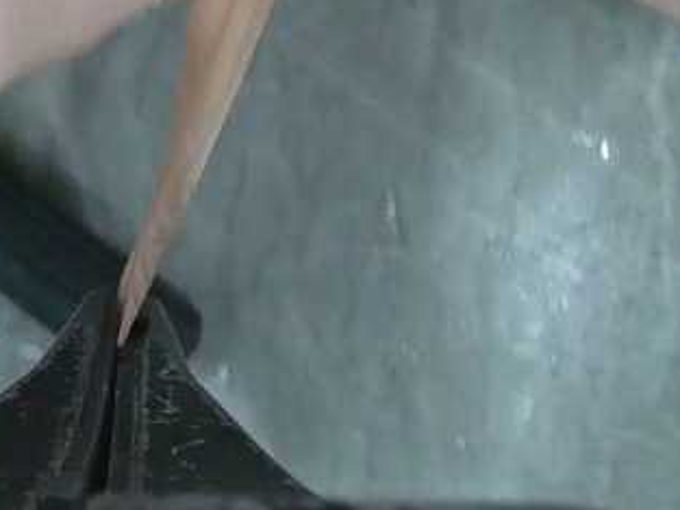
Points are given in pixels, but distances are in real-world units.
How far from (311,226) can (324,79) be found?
2.6 cm

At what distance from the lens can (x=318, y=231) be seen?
0.553ft

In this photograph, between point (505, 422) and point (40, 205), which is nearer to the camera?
point (40, 205)

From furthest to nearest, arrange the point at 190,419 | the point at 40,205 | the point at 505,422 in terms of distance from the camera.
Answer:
the point at 505,422
the point at 40,205
the point at 190,419

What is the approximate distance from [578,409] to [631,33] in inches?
2.64

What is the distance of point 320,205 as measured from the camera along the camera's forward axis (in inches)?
6.60

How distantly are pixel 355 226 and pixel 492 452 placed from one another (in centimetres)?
4.9

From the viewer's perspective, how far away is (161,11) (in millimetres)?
157

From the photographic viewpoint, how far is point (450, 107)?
167 mm

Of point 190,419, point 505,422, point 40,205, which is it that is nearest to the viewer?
point 190,419

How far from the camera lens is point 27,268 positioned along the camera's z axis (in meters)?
0.15

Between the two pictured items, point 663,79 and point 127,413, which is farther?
point 663,79

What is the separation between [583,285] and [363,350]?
0.132 feet

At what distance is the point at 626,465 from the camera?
0.606 ft

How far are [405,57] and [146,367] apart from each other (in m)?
0.08

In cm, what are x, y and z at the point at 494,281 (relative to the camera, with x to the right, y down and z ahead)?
(2.6, 0.4, 17.4)

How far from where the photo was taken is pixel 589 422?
0.597ft

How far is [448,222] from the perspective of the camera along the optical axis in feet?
0.56

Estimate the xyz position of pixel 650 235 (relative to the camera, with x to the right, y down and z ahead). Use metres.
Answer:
(0.053, -0.004, 0.176)

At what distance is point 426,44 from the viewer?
0.538ft

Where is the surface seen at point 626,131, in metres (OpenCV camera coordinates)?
(0.048, -0.022, 0.172)

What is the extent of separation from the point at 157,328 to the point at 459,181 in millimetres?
69

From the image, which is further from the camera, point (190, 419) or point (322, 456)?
point (322, 456)
